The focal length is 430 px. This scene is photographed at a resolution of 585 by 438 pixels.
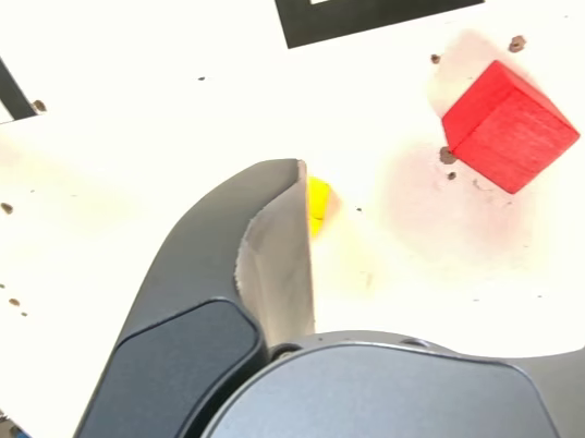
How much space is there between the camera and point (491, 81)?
0.196 meters

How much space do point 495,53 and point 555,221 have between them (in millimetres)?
114

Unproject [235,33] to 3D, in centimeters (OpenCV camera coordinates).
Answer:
(-3.0, -9.8, 22.0)

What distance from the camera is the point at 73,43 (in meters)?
0.238

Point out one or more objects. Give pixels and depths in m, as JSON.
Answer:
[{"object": "red cube", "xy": [509, 126], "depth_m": 0.183}, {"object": "yellow cube", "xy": [318, 204], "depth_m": 0.254}]

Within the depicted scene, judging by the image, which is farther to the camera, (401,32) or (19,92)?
(19,92)

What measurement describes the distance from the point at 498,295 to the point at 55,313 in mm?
379

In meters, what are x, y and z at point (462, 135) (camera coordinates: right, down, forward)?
(0.079, -0.039, 0.193)

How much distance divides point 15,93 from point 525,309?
36.9 centimetres

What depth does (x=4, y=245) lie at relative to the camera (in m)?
0.352

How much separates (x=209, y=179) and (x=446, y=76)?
6.11 inches

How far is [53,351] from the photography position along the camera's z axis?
438 millimetres

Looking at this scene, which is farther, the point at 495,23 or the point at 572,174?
the point at 572,174

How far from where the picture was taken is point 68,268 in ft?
1.168

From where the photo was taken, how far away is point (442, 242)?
27.8 cm

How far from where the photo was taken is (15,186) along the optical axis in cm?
31.1

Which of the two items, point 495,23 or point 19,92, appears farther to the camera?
point 19,92

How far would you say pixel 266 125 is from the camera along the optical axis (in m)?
0.249
